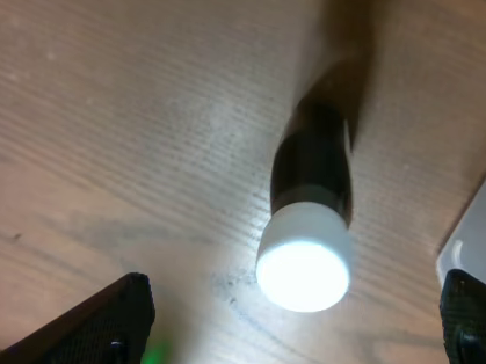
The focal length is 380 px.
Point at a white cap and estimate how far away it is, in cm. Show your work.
Location: (303, 263)
Opposite edges: (303, 202), (303, 311)
Span in the image = 311 - 202 = 109 px
True span ≈ 3.4 cm
Depth = focal length · true span / span in the image = 380 · 3.4 / 109 = 11.9 cm
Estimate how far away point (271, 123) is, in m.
0.213
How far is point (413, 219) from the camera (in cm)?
22.6
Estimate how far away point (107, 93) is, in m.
0.217
